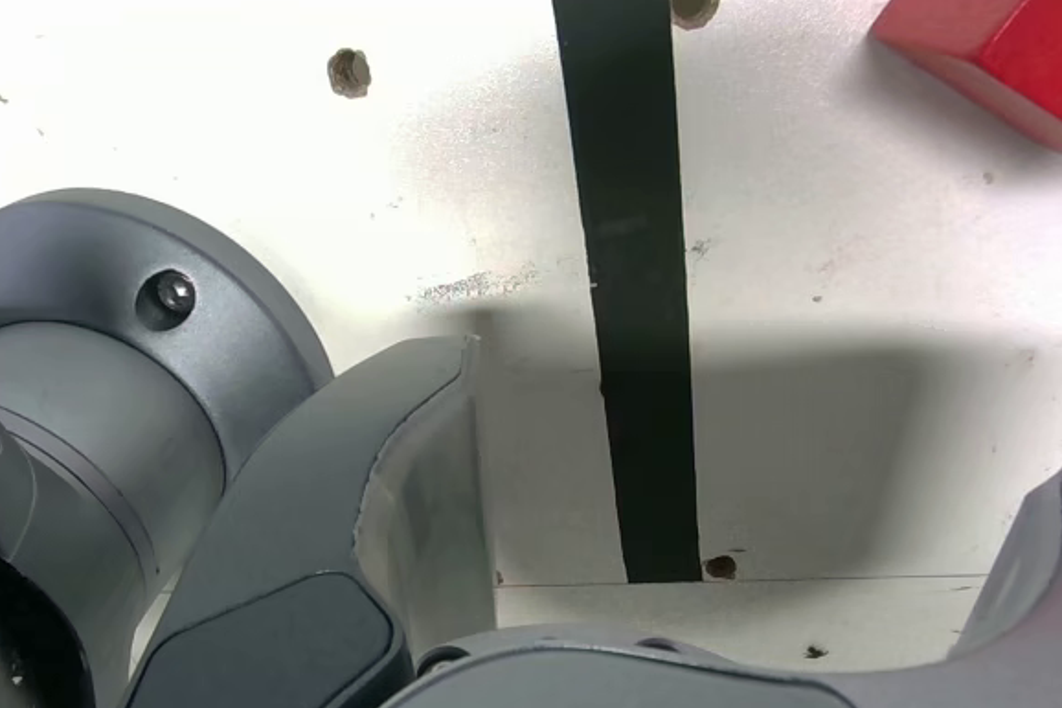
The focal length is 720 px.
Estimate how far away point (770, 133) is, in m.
0.134
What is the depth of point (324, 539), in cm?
7.9
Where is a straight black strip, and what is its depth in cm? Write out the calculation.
Pixel: (640, 298)
Opposite edges: (590, 276), (683, 270)
Apparent size = sqrt((683 - 590)^2 + (276 - 270)^2) = 93 px
True size: about 1.9 cm
Depth = focal length * true size / apparent size = 720 * 1.9 / 93 = 14.7 cm
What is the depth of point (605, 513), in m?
0.188
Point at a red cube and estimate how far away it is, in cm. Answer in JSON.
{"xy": [989, 37], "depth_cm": 8.9}
